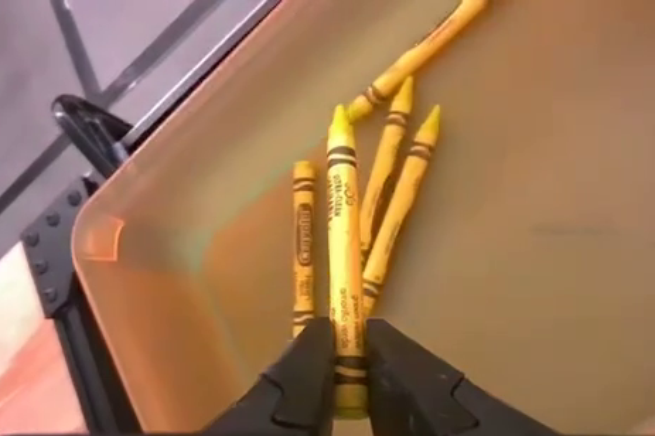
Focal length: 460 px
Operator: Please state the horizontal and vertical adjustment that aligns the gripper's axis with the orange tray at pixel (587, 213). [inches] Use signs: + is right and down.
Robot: [3.6, -0.6]
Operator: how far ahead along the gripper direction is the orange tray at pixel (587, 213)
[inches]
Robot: 2.6
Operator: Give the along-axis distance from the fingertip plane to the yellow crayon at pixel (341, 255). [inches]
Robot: 0.3
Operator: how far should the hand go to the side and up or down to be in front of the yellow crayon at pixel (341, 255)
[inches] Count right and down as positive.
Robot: [-0.1, -0.7]
